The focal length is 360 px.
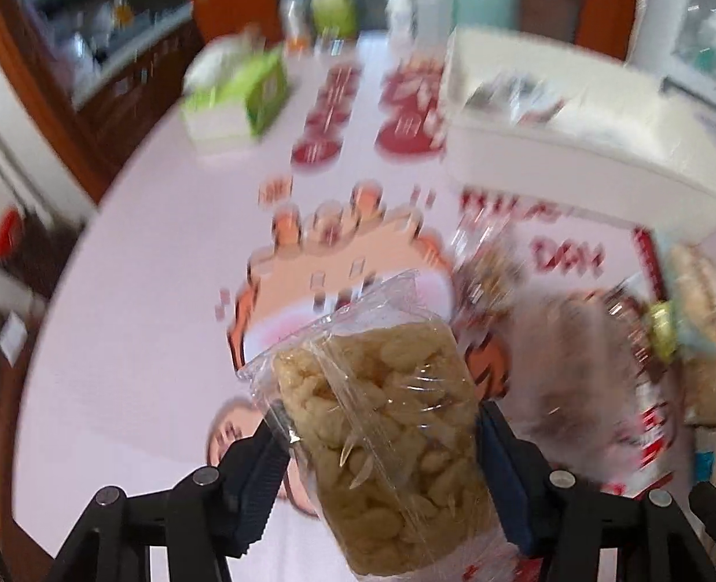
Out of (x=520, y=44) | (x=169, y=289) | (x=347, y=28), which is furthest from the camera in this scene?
(x=347, y=28)

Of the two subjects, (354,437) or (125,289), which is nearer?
(354,437)

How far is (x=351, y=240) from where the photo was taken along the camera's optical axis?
29.8 cm

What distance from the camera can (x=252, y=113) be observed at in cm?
37.5

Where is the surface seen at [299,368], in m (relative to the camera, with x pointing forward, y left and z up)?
(0.101, 0.017, -0.022)

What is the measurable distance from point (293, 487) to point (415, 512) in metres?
0.143

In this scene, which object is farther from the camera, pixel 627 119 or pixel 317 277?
pixel 627 119

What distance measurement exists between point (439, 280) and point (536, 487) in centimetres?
20.9

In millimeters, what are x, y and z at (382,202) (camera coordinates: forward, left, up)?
(317, -22, 80)

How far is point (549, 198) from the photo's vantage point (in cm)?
29.3

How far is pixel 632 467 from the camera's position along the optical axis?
163 millimetres

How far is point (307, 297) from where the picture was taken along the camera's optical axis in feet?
0.900

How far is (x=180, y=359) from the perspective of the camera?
10.31 inches

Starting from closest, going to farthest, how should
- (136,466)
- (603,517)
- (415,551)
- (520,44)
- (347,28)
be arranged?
(603,517) → (415,551) → (136,466) → (520,44) → (347,28)

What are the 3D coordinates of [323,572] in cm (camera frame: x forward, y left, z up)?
(17.0, 2.5, -17.4)

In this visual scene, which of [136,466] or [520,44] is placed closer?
[136,466]

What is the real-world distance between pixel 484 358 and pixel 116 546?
229 mm

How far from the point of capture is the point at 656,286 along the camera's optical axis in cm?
23.7

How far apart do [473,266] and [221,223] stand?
24.1 cm

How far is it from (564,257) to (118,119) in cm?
151.8

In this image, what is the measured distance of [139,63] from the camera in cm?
106.8

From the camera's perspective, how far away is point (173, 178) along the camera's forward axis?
1.296 feet

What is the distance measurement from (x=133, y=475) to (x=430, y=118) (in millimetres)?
470
